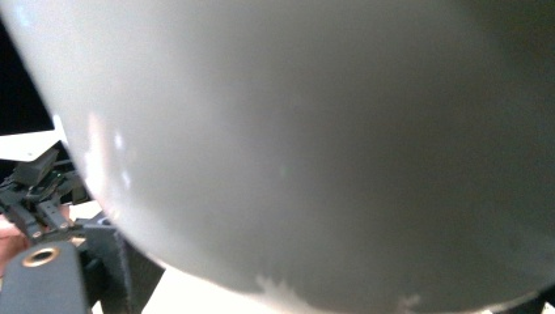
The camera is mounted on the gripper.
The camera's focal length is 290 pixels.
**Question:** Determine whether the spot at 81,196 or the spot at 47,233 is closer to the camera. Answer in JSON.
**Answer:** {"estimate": "spot at 47,233"}

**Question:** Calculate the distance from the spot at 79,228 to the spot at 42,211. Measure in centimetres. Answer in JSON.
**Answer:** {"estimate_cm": 4.0}

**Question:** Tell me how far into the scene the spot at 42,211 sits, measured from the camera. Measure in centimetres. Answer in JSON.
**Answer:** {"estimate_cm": 29.7}

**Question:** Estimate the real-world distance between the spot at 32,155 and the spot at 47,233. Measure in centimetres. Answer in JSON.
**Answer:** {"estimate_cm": 8.7}

